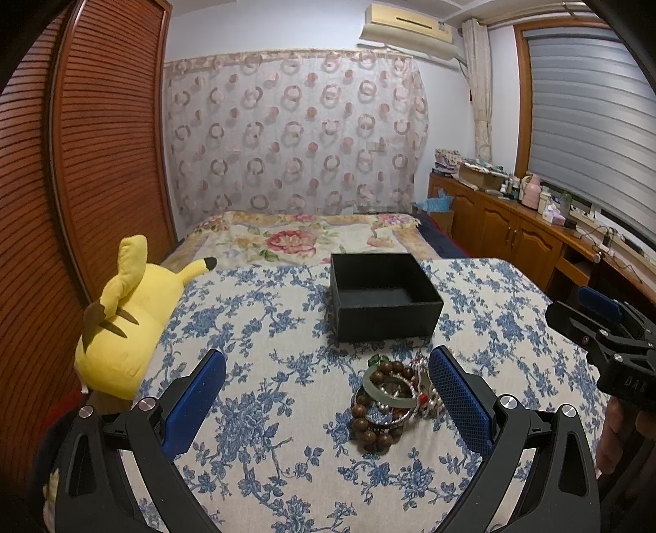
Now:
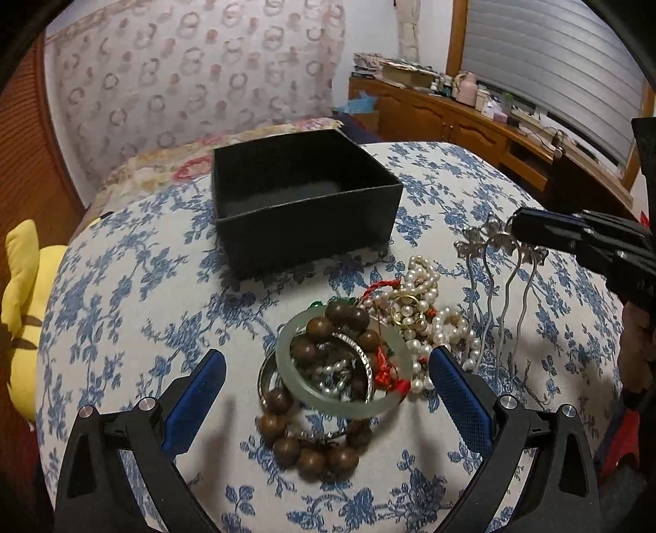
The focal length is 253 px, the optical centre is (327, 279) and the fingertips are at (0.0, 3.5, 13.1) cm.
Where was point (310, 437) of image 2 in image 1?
[373, 422]
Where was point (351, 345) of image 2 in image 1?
[402, 380]
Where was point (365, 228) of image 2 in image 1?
[418, 326]
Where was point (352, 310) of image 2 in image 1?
[403, 369]
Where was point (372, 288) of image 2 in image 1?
[415, 359]
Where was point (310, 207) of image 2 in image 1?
[389, 310]
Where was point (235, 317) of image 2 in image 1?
[334, 361]
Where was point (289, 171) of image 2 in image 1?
[378, 278]
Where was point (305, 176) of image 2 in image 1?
[386, 282]
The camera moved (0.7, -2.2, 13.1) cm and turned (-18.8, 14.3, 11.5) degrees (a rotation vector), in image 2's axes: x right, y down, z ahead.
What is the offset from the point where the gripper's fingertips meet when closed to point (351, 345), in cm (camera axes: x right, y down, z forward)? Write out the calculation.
Match in image 1: (402, 380)
Lens distortion: too large to triangulate
Depth ≈ 12.3 cm
Right of the camera = (x - centre x) × depth / focal length = (351 - 327) × 12.3 / 253 = 1.2 cm
Down from the camera = (y - centre y) × depth / focal length = (345 - 279) × 12.3 / 253 = 3.2 cm
From the fingertips = (right, down, depth) - fingertips = (1.2, 3.2, 12.3) - (0.0, 3.5, 13.1) = (1.2, -0.3, -0.8) cm
Between the fingers? yes
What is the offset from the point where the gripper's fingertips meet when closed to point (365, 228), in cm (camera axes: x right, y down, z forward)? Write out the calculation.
Match in image 1: (418, 326)
Lens distortion: too large to triangulate
Depth ≈ 18.3 cm
Right of the camera = (x - centre x) × depth / focal length = (365 - 327) × 18.3 / 253 = 2.7 cm
Down from the camera = (y - centre y) × depth / focal length = (228 - 279) × 18.3 / 253 = -3.7 cm
From the fingertips = (right, down, depth) - fingertips = (2.7, -3.7, 18.3) - (0.0, 3.5, 13.1) = (2.7, -7.2, 5.2) cm
Between the fingers? no
